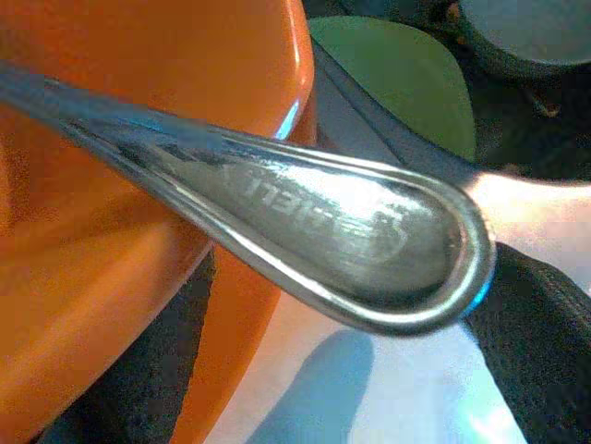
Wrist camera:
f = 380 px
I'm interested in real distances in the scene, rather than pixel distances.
est. distance the spot at pixel (147, 272) to the spot at pixel (5, 205): 99 millimeters
the spot at pixel (367, 200) depth: 64 millimeters
range to the spot at pixel (147, 272): 62 millimeters
the spot at pixel (281, 283) depth: 60 millimeters
the spot at pixel (197, 232) camera range: 70 millimeters
farther target (the spot at pixel (124, 168), the spot at pixel (5, 205)): the spot at pixel (5, 205)
range to the spot at pixel (371, 235): 62 millimeters
